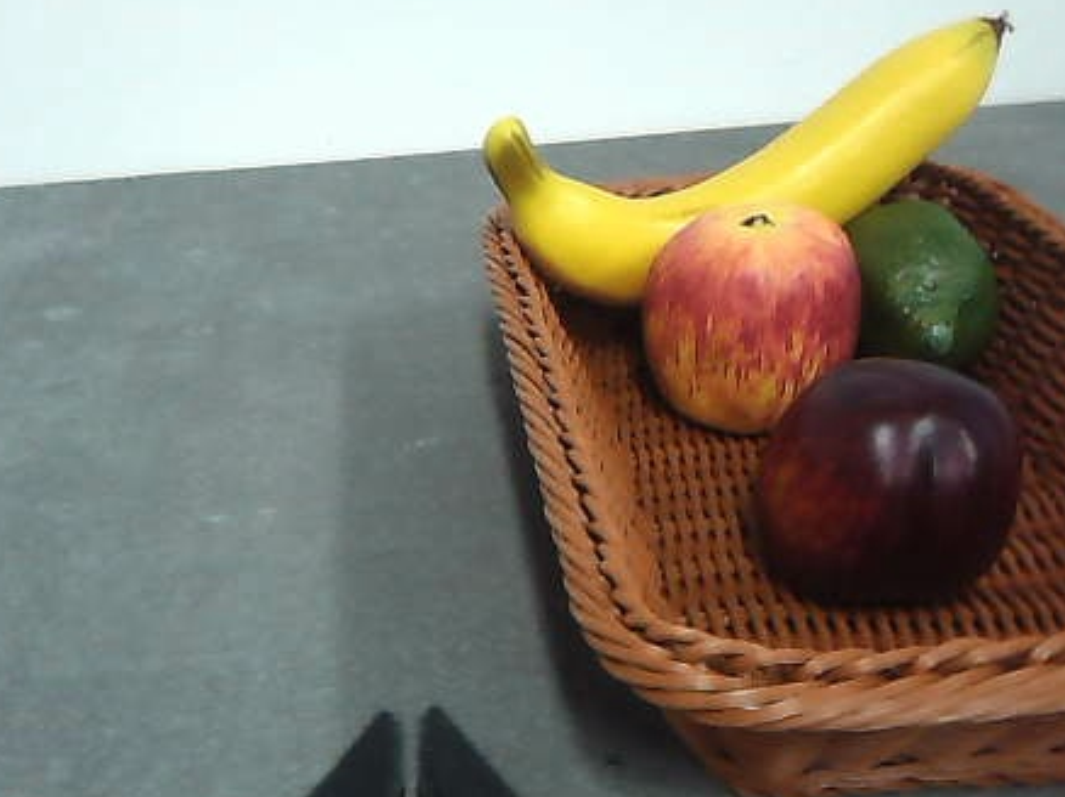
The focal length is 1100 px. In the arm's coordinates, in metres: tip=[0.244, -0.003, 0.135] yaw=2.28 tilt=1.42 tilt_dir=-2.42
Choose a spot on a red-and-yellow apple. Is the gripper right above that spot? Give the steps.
Red-and-yellow apple: pixel (747, 312)
Going straight down, the gripper lands: below the picture
Error right in the picture ≈ 0.100 m
Error up in the picture ≈ 0.228 m
Picture right, in the arm's axes = (cos(yaw), sin(yaw)) = (cos(2.28), sin(2.28)) = (-0.651, 0.759)
Picture up, in the arm's axes = (-sin(yaw), cos(yaw)) = (-0.759, -0.651)
Move = error right × picture right + error up × picture up = 0.100 × (-0.651, 0.759) + 0.228 × (-0.759, -0.651) = (-0.238, -0.073) m
New position = tip + move = (0.244, -0.003) + (-0.238, -0.073) = (0.006, -0.076) m
Distance to move = √((-0.238)² + (-0.073)²) = 0.249 m
Lined up (within 0.02 m)? 0.249 ≥ 0.02, so no
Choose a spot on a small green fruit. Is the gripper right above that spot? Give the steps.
Small green fruit: pixel (930, 280)
Going straight down, the gripper lands: below the picture
Error right in the picture ≈ 0.164 m
Error up in the picture ≈ 0.252 m
Picture right, in the arm's axes = (cos(yaw), sin(yaw)) = (cos(2.28), sin(2.28)) = (-0.651, 0.759)
Picture up, in the arm's axes = (-sin(yaw), cos(yaw)) = (-0.759, -0.651)
Move = error right × picture right + error up × picture up = 0.164 × (-0.651, 0.759) + 0.252 × (-0.759, -0.651) = (-0.298, -0.040) m
New position = tip + move = (0.244, -0.003) + (-0.298, -0.040) = (-0.054, -0.043) m
Distance to move = √((-0.298)² + (-0.040)²) = 0.301 m
Lined up (within 0.02 m)? 0.301 ≥ 0.02, so no
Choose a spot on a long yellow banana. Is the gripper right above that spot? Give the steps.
Long yellow banana: pixel (759, 159)
Going straight down, the gripper lands: below the picture
Error right in the picture ≈ 0.125 m
Error up in the picture ≈ 0.318 m
Picture right, in the arm's axes = (cos(yaw), sin(yaw)) = (cos(2.28), sin(2.28)) = (-0.651, 0.759)
Picture up, in the arm's axes = (-sin(yaw), cos(yaw)) = (-0.759, -0.651)
Move = error right × picture right + error up × picture up = 0.125 × (-0.651, 0.759) + 0.318 × (-0.759, -0.651) = (-0.323, -0.112) m
New position = tip + move = (0.244, -0.003) + (-0.323, -0.112) = (-0.079, -0.115) m
Distance to move = √((-0.323)² + (-0.112)²) = 0.342 m
Lined up (within 0.02 m)? 0.342 ≥ 0.02, so no
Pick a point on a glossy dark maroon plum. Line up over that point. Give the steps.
Glossy dark maroon plum: pixel (886, 479)
Going straight down, the gripper lands: below the picture
Error right in the picture ≈ 0.107 m
Error up in the picture ≈ 0.135 m
Picture right, in the arm's axes = (cos(yaw), sin(yaw)) = (cos(2.28), sin(2.28)) = (-0.651, 0.759)
Picture up, in the arm's axes = (-sin(yaw), cos(yaw)) = (-0.759, -0.651)
Move = error right × picture right + error up × picture up = 0.107 × (-0.651, 0.759) + 0.135 × (-0.759, -0.651) = (-0.172, -0.007) m
New position = tip + move = (0.244, -0.003) + (-0.172, -0.007) = (0.072, -0.010) m
Distance to move = √((-0.172)² + (-0.007)²) = 0.172 m
Lined up before the move (within 0.02 m)? 0.172 ≥ 0.02, so no
